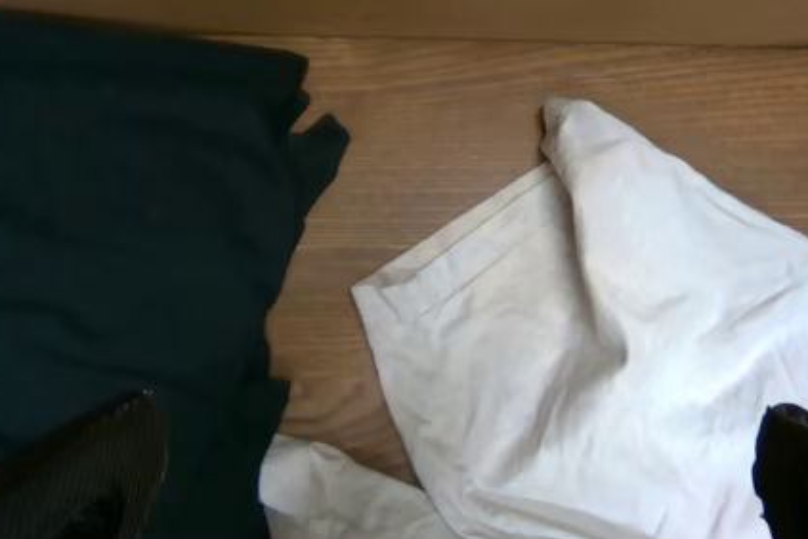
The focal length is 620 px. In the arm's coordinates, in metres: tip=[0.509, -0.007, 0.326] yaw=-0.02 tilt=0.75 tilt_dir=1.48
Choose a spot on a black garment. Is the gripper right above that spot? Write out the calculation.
Black garment: pixel (111, 184)
Going straight down, the gripper lands at: (428, 398)
Gap right in the image ~ -0.213 m
Gap up in the image ~ 0.134 m
Image right, in the arm's axes = (cos(yaw), sin(yaw)) = (cos(-0.02), sin(-0.02)) = (1.000, -0.020)
Image up, in the arm's axes = (-sin(yaw), cos(yaw)) = (0.020, 1.000)
Move = gap right * image right + gap up * image up = -0.213 * (1.000, -0.020) + 0.134 * (0.020, 1.000) = (-0.210, 0.138) m
Target = tip + move = (0.509, -0.007) + (-0.210, 0.138) = (0.299, 0.131) m
Length of the move = sqrt((-0.210)**2 + 0.138**2) = 0.251 m
Lined up (within 0.02 m)? 0.251 >= 0.02, so no
